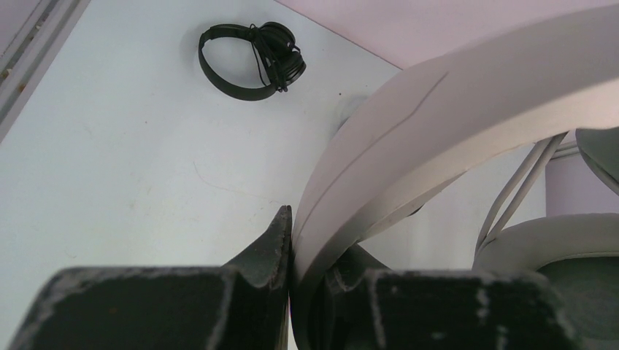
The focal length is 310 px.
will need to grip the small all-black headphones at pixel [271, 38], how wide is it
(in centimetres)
16.9 cm.

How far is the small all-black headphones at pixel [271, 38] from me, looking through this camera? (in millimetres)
536 mm.

